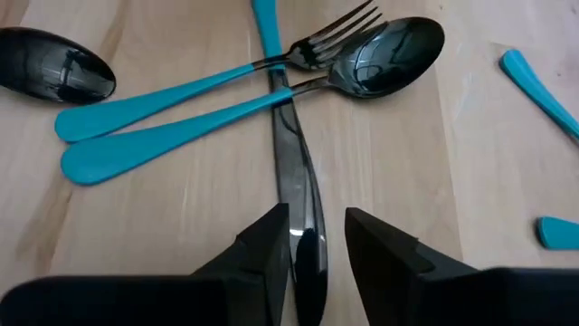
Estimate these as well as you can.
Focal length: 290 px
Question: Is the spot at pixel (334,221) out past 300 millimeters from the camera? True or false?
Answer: False

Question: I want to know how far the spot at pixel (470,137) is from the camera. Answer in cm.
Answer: 17.3 centimeters

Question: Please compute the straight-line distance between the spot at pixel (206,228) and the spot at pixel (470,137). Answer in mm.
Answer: 157 millimeters

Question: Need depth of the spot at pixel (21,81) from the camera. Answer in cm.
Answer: 13.0 centimeters

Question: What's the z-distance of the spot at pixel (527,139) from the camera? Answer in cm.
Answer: 18.0 centimeters

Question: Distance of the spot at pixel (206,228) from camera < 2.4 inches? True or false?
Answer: False

